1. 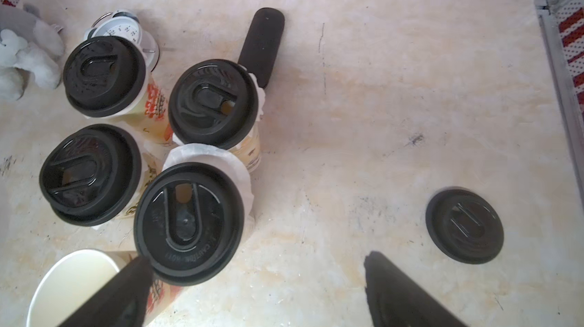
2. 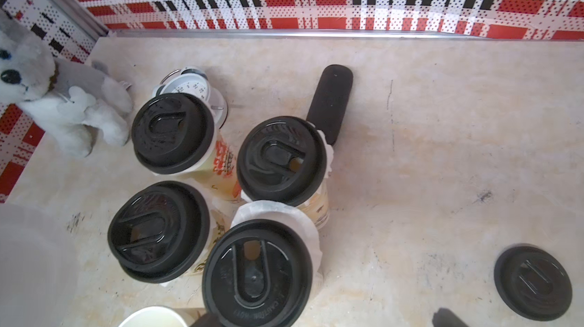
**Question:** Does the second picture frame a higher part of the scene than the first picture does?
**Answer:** yes

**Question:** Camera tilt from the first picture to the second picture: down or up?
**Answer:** up

